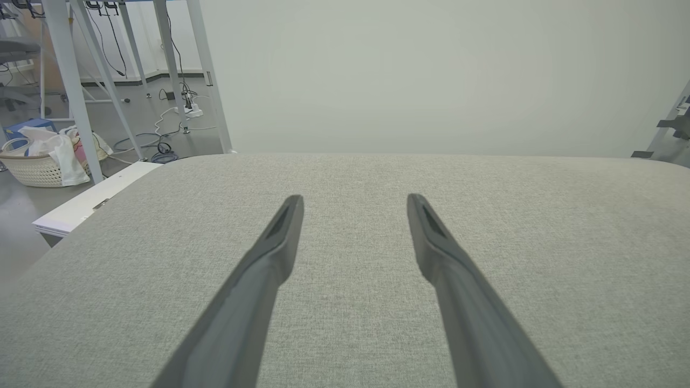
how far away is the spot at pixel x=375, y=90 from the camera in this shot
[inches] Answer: 25.1 inches
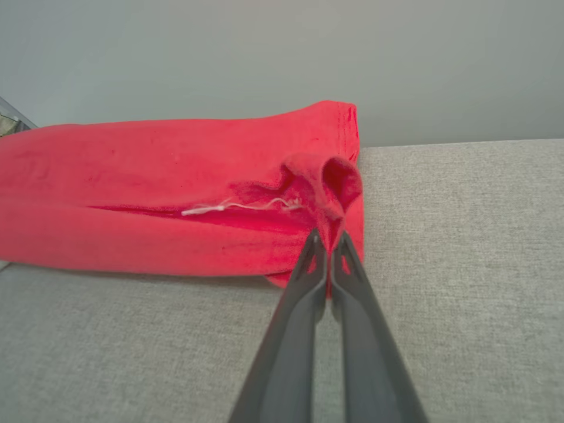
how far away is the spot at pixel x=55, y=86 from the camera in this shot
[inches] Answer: 18.8 inches
